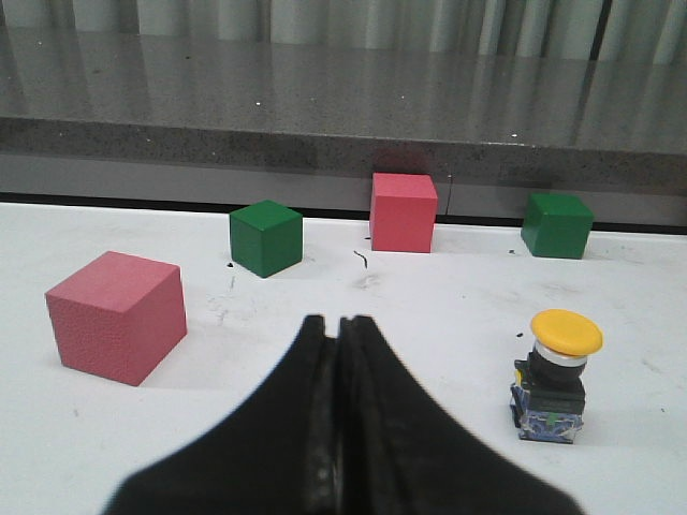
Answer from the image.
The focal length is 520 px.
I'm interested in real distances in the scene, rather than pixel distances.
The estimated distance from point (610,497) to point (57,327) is 34.1 centimeters.
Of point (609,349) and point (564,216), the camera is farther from point (564,216).
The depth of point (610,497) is 28.8 centimeters.
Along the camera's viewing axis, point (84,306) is 32.3 centimeters out.
